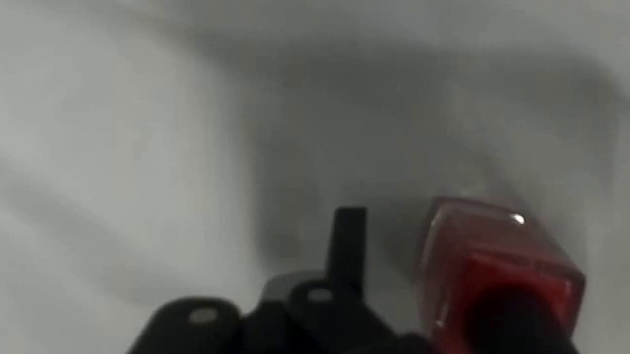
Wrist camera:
Tell me how far into the scene point (x=219, y=212) sits, measured from the camera.
(A) 7.2 inches (B) 10.9 inches (C) 16.6 inches
Answer: A
How far is point (x=292, y=266) from me, looking through this camera?
(A) 1.6 inches (B) 3.4 inches (C) 0.7 inches (D) 7.3 inches
Answer: D
What depth does the camera see point (x=302, y=228) at?
(A) 0.8 inches (B) 1.6 inches (C) 7.2 inches (D) 3.4 inches
Answer: C
Could you estimate how far point (x=550, y=115) is from the camera?
(A) 6.7 inches (B) 3.1 inches
Answer: A
From point (x=390, y=143), how far is point (x=550, y=115)?
(A) 2.5 inches (B) 1.6 inches
Answer: B
How far does the camera sit from point (x=107, y=98)?
(A) 4.5 inches (B) 1.9 inches (C) 2.9 inches (D) 7.0 inches
Answer: D
distance camera point (x=390, y=143)
(A) 4.2 inches (B) 2.5 inches (C) 6.9 inches (D) 1.5 inches
Answer: C
At what distance from the camera does point (x=621, y=197) appear?
(A) 3.2 inches (B) 14.6 inches (C) 6.9 inches
Answer: C
